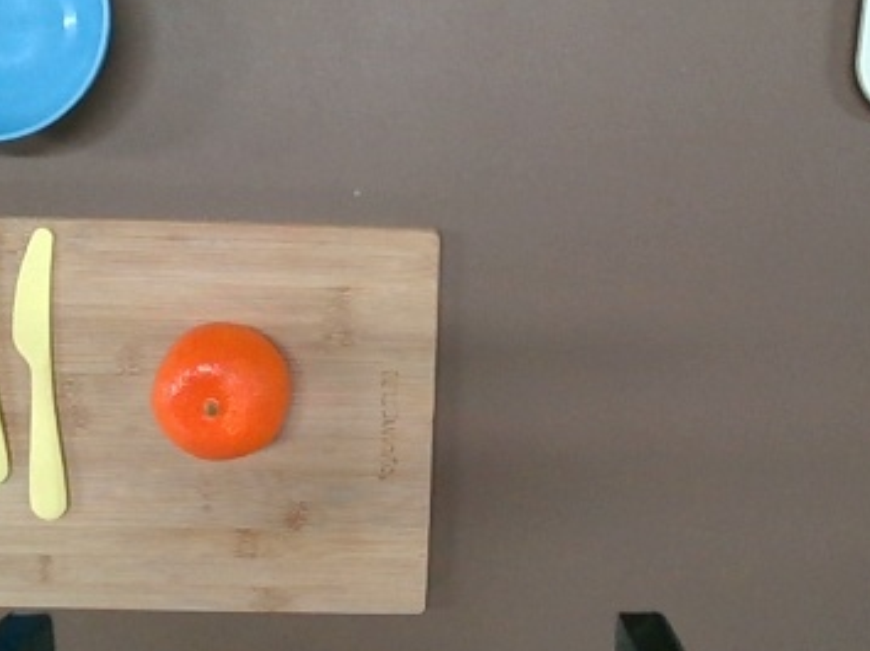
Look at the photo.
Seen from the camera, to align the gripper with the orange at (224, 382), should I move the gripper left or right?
left
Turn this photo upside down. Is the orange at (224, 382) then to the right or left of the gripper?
right
